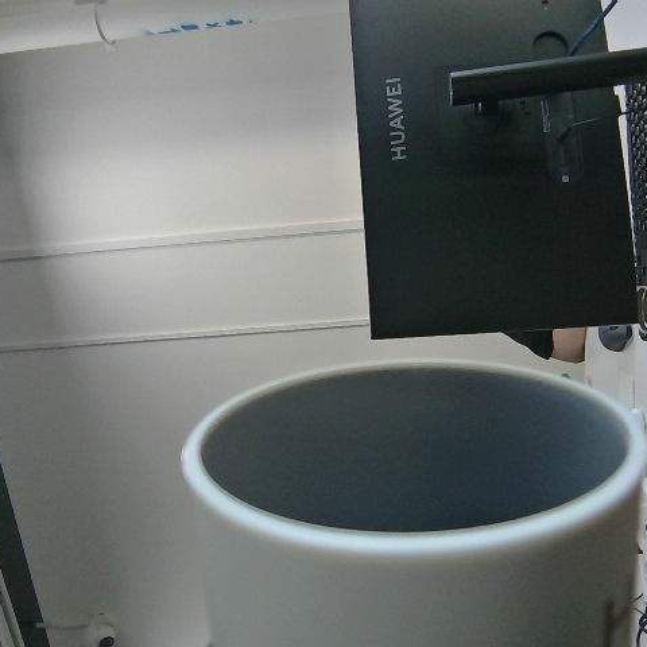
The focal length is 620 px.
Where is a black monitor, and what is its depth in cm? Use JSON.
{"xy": [496, 209], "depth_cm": 74.1}
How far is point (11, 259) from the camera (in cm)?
275.6
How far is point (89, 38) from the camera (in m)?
2.147
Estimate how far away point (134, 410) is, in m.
2.900
